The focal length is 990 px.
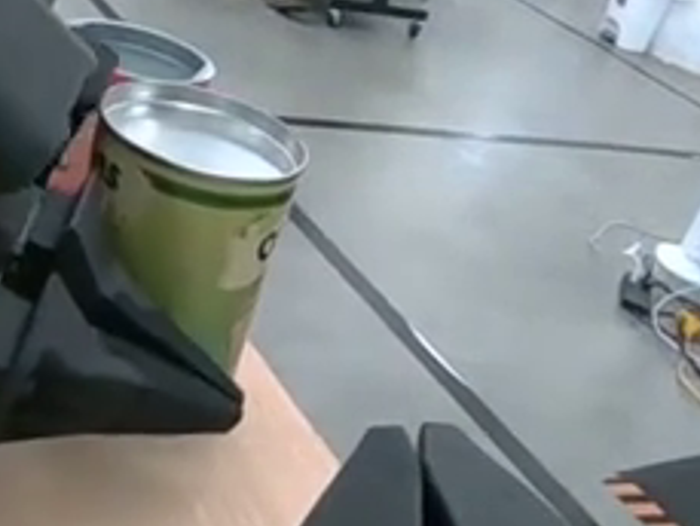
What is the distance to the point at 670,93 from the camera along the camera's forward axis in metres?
5.388

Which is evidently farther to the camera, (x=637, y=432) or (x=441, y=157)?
(x=441, y=157)

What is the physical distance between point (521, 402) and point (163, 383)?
222.4 cm

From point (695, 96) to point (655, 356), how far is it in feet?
10.077

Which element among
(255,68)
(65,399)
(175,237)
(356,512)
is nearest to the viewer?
(356,512)

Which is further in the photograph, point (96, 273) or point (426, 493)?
point (96, 273)

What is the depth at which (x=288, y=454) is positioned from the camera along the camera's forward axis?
34.2 centimetres

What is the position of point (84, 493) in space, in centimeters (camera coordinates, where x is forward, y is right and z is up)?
(29.2, -8.1, -7.0)

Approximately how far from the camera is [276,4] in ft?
15.217

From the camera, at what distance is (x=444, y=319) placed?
8.722ft

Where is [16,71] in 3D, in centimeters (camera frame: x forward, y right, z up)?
(20.9, -7.2, 4.1)

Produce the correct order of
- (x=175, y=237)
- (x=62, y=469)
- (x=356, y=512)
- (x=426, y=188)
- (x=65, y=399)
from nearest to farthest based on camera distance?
(x=356, y=512) → (x=65, y=399) → (x=62, y=469) → (x=175, y=237) → (x=426, y=188)

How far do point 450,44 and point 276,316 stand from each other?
9.702 ft

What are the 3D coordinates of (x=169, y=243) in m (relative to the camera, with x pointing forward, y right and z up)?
(0.329, -0.061, 0.006)

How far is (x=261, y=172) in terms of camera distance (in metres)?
0.334

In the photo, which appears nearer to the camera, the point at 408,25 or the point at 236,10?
the point at 236,10

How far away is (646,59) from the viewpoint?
18.993 ft

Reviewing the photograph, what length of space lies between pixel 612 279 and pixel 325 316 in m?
1.156

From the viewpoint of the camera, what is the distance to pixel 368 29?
485.6 centimetres

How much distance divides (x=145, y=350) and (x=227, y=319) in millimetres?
80

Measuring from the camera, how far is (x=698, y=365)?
2.874m

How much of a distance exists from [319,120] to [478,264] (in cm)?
95.5

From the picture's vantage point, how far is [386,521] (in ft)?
0.261
